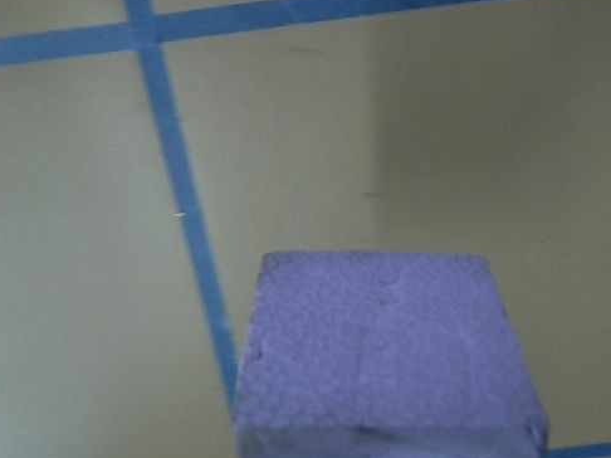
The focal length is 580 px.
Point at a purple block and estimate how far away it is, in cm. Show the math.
Location: (389, 414)
Endpoints: (238, 393), (534, 393)
Apparent size = 534 − 238 = 296 px
Physical size ≈ 5.6 cm
Depth = focal length × physical size / apparent size = 580 × 5.6 / 296 = 11.0 cm
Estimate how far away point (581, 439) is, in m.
0.30
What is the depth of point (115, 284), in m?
0.26
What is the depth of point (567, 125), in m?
0.23
